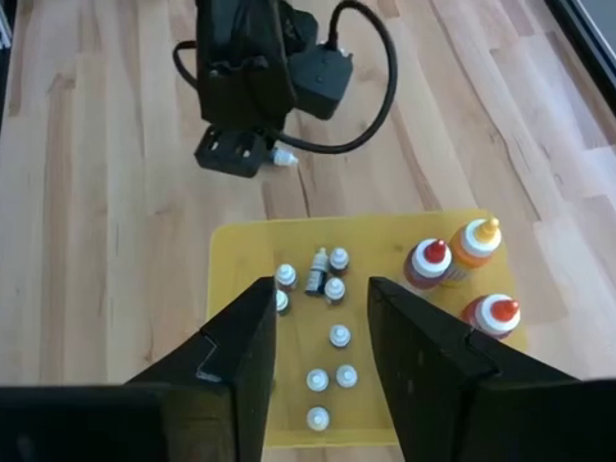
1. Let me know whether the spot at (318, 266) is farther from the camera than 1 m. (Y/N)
N
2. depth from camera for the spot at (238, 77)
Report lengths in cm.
24.6
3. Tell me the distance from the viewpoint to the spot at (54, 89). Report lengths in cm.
53.7
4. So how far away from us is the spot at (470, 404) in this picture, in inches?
2.5
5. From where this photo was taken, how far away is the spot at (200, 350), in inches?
2.6
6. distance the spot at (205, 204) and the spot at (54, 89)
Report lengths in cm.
28.5
